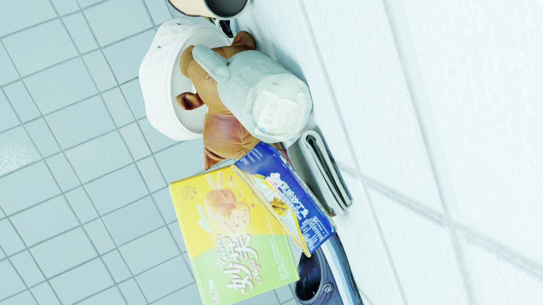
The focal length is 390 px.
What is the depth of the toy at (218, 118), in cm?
58.9
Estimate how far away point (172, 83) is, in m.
0.61
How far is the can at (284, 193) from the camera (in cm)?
45.8
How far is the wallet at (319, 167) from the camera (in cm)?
49.2
